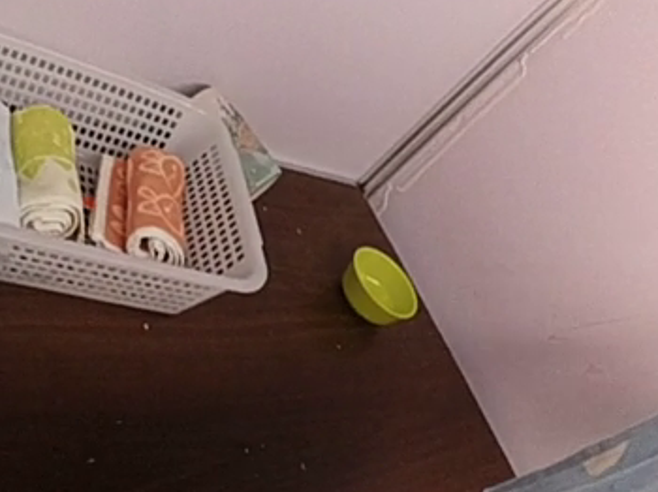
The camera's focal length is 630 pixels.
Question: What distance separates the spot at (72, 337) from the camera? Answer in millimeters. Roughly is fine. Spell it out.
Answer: Five hundred nineteen millimetres

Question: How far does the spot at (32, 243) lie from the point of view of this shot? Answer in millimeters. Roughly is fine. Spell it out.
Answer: Four hundred twenty-five millimetres

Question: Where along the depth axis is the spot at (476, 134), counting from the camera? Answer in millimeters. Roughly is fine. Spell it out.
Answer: One thousand forty-one millimetres

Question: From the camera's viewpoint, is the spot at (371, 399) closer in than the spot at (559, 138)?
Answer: Yes

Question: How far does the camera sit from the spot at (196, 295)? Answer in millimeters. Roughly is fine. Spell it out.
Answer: Five hundred seventy millimetres

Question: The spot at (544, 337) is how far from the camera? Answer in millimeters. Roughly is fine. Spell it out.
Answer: Nine hundred ten millimetres

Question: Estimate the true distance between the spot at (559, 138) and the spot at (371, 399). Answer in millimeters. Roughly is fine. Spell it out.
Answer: Five hundred eight millimetres

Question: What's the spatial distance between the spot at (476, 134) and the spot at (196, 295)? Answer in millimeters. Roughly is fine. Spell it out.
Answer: Six hundred forty-four millimetres

